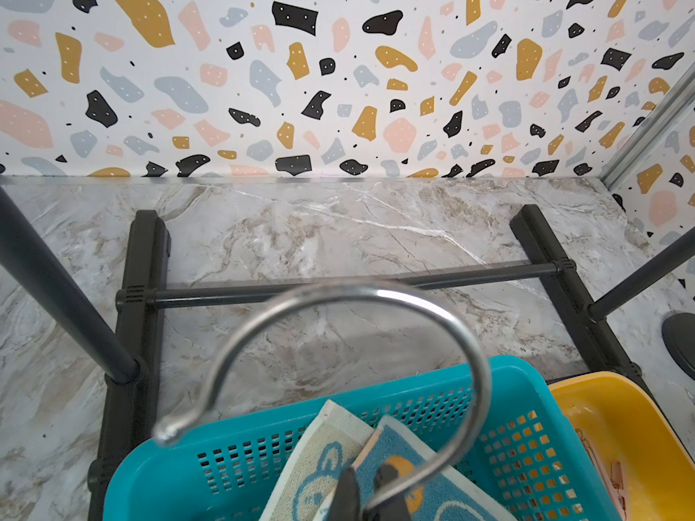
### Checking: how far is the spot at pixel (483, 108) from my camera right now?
Maybe 21.8 inches.

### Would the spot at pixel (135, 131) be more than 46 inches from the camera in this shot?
Nope

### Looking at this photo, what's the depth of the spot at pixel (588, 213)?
Somewhere near 26.2 inches.

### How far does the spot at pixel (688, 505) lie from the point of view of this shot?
Roughly 12.9 inches.

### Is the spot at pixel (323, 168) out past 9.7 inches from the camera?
Yep

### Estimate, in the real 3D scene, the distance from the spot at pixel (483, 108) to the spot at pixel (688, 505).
roughly 20.4 inches

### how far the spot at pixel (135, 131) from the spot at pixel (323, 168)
It's about 9.9 inches.

